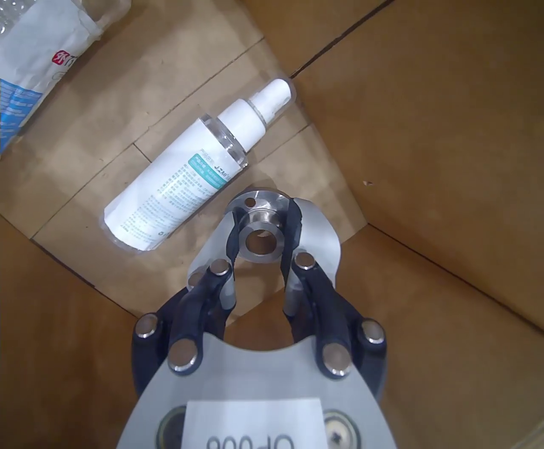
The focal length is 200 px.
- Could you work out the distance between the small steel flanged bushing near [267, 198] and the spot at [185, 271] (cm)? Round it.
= 10
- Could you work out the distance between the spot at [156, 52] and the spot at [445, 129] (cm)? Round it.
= 15
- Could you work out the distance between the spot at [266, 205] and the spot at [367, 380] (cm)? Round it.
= 9
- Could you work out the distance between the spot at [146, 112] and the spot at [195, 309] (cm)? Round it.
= 13
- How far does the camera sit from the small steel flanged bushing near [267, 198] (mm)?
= 124
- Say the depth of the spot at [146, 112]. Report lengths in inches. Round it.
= 5
